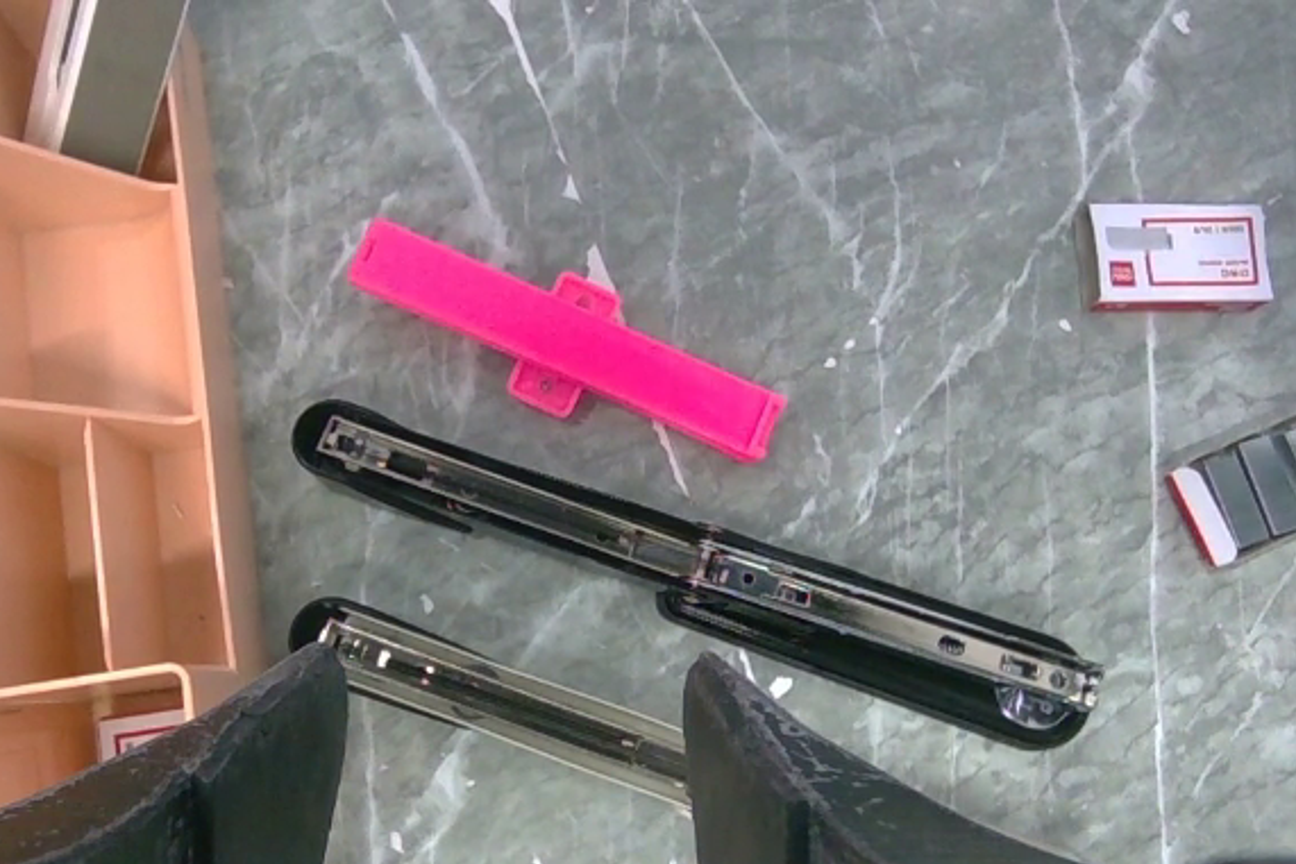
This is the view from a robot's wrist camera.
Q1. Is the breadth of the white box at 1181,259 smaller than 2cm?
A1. No

